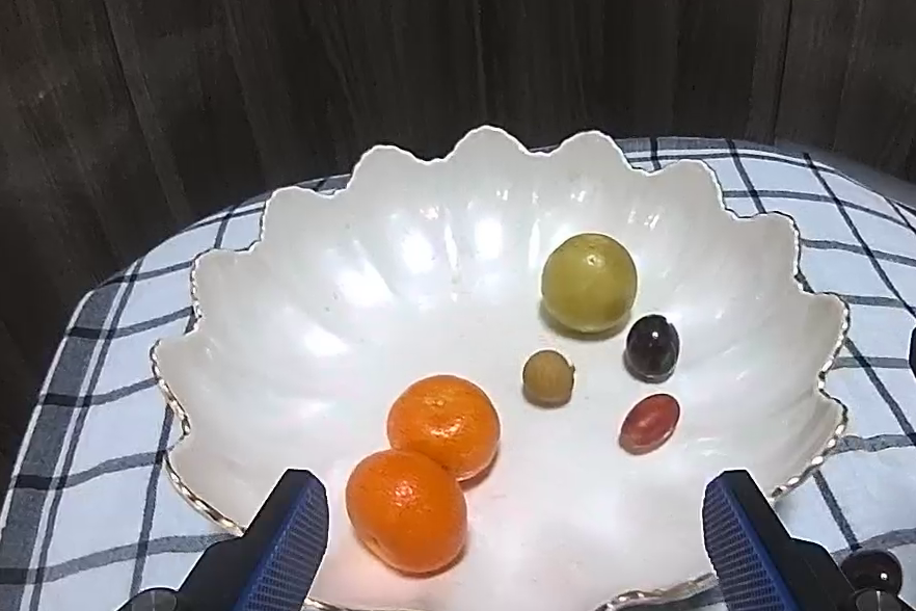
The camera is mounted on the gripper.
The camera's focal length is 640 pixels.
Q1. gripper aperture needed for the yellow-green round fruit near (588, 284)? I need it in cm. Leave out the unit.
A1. 4.5

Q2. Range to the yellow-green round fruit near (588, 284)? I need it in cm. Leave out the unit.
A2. 29.5

